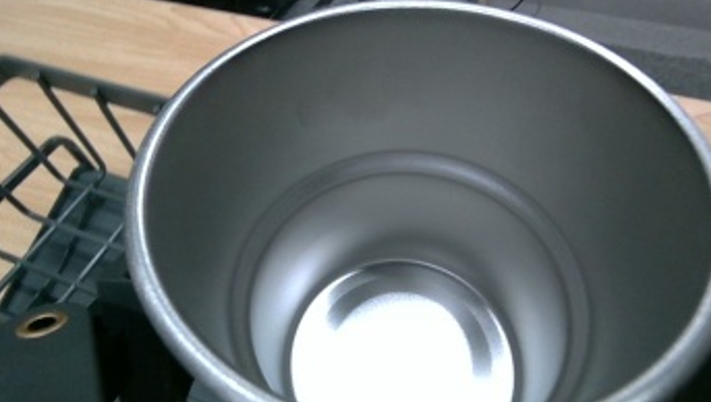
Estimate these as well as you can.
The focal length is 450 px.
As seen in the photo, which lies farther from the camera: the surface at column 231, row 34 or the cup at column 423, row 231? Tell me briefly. It would be the surface at column 231, row 34.
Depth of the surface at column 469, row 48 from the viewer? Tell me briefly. That's 7.3 cm.
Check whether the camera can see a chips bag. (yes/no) no
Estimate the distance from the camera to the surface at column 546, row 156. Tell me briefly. About 7.6 cm from the camera.
